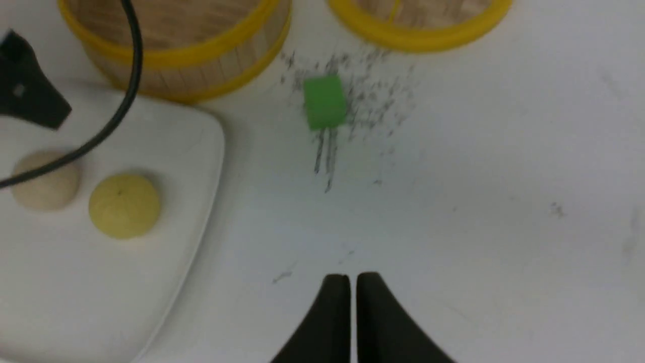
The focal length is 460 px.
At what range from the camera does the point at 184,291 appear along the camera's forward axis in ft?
1.262

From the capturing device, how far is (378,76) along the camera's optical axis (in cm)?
45.6

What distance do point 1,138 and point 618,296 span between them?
55.5 centimetres

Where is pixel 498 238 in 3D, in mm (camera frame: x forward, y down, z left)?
(393, 43, -151)

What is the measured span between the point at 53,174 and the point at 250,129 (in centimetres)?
17.4

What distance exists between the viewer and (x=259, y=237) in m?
0.400

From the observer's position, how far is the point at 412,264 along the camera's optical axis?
1.268 ft

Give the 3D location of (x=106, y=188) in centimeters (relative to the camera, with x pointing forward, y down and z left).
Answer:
(38.1, 0.1, 18.0)

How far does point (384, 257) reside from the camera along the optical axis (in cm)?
38.9

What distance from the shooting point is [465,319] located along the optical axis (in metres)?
0.368

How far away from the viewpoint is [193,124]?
0.423 m

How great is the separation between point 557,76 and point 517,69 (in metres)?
0.038

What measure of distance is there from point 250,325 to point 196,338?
4.4 centimetres

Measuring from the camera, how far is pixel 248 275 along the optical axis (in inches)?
15.25

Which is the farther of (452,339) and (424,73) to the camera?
(424,73)

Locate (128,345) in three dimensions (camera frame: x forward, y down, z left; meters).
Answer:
(0.366, 0.126, 0.155)

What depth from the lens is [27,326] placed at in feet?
1.233

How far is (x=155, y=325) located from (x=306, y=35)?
1.033 feet

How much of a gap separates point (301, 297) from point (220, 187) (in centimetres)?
12.6
